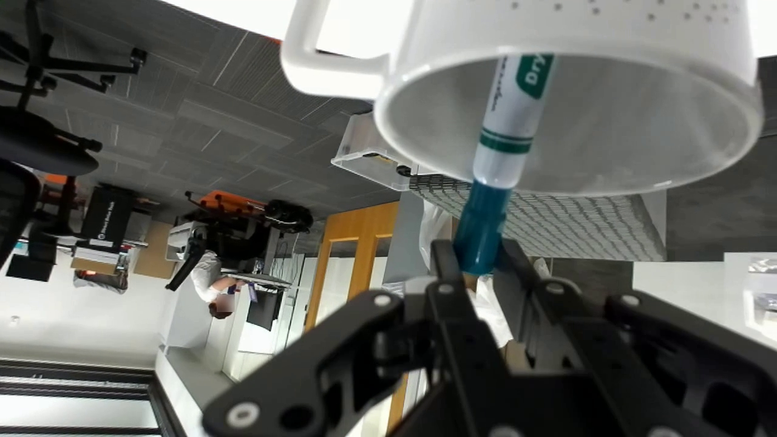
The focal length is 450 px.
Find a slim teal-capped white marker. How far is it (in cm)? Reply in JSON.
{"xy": [522, 77], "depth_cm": 13.0}
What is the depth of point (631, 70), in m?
0.128
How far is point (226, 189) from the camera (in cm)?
443.2
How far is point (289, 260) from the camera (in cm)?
620.9
